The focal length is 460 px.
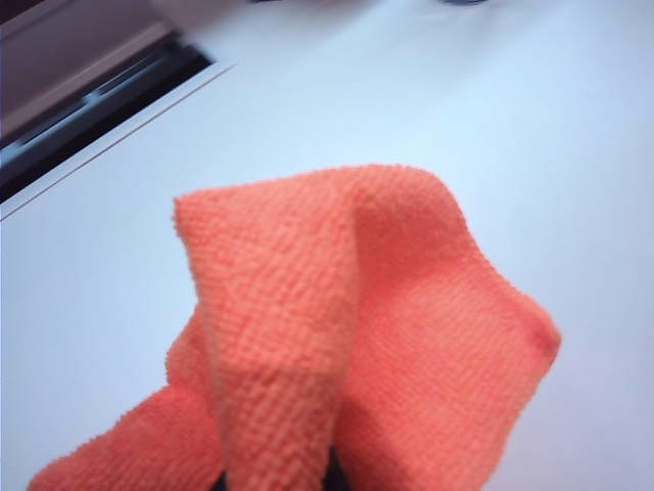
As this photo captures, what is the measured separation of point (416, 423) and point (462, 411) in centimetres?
1.2

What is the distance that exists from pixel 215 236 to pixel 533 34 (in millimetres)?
360

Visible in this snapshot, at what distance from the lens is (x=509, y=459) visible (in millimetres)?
229

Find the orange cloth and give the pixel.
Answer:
[347,337]

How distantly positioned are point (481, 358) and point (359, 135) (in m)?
0.238

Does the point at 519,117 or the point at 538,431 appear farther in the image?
the point at 519,117

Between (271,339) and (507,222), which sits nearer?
(271,339)

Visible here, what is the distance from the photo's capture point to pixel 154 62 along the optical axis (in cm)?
38.4

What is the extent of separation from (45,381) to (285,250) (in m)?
0.262

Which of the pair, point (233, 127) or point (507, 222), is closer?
point (507, 222)

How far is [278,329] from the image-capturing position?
0.074 meters

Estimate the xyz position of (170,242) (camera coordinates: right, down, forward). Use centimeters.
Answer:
(-10.8, -0.2, 30.5)

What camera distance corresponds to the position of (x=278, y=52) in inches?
14.73

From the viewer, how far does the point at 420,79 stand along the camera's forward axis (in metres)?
0.345

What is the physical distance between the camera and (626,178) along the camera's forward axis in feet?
0.950

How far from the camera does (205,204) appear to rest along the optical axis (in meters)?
0.083

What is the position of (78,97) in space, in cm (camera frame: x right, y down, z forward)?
(-20.8, -12.0, 37.6)

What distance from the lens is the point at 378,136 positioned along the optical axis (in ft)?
1.068
